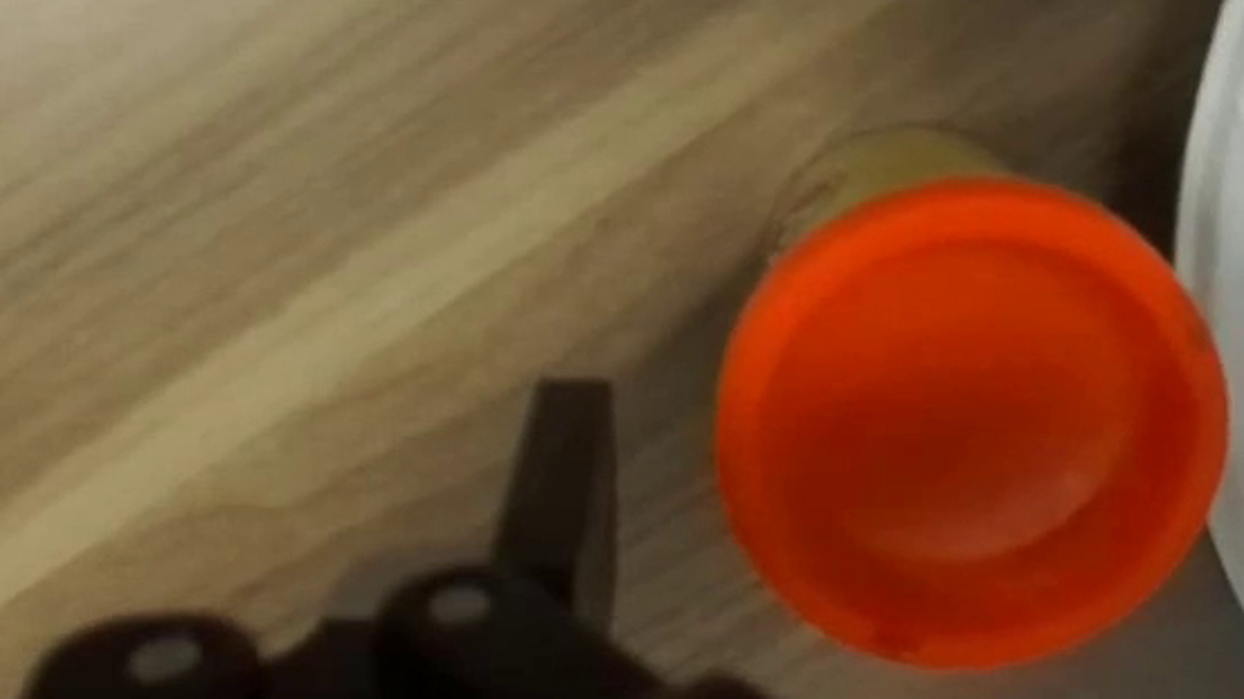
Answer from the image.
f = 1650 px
The real-world width of the orange lid at (968, 441) is close to 50 mm.
The image puts the orange lid at (968, 441) at a depth of 166 mm.
